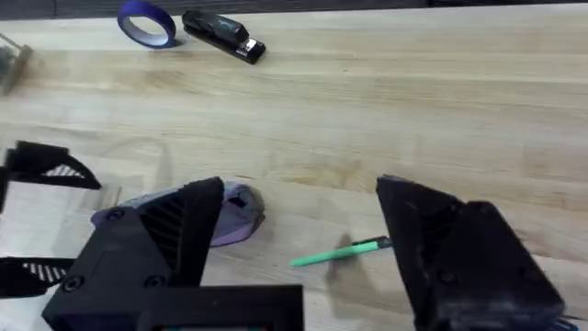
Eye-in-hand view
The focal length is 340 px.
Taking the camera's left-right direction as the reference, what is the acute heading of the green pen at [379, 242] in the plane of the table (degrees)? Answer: 10
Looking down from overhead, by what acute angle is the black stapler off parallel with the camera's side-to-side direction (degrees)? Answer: 33
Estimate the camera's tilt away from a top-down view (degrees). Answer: 26
